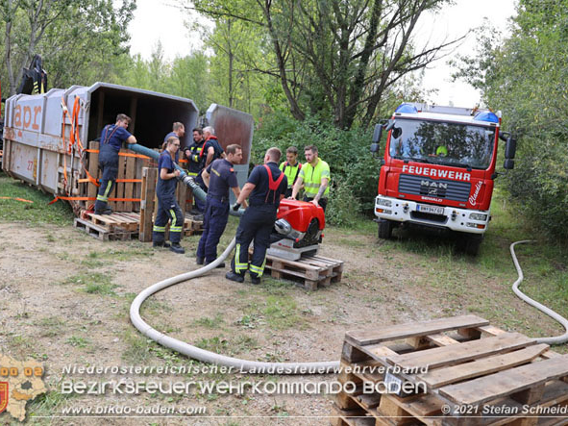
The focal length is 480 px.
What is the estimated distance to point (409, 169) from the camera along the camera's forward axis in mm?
9283

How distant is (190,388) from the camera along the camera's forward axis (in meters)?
3.48

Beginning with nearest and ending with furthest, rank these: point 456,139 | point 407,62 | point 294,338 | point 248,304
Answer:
point 294,338, point 248,304, point 456,139, point 407,62

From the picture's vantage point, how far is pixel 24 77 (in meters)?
13.1

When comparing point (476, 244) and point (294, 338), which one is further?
point (476, 244)

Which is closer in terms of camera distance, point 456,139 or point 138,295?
point 138,295

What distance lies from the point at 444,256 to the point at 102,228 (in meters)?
6.38

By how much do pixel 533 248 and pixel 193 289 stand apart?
884cm

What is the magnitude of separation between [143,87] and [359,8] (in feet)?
86.0

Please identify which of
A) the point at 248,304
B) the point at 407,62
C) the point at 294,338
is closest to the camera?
the point at 294,338

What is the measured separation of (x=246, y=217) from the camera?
6102 mm

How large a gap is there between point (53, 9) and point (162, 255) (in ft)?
54.0

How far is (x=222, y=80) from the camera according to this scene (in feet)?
87.5

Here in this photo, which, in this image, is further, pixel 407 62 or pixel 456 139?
pixel 407 62

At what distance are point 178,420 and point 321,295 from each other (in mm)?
3247

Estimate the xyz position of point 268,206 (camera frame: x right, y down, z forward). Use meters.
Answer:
(-0.20, -0.09, 6.06)

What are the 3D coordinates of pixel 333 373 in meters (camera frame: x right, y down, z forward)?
(0.40, 1.33, 3.94)

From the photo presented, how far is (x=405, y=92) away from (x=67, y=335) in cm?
1760

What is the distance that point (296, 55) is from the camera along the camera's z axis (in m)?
15.4

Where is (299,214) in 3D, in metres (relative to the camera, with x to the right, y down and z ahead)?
(0.20, 0.03, 6.35)

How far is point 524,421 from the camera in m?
2.73

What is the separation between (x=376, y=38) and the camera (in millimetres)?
14759

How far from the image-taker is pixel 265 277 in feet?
21.7
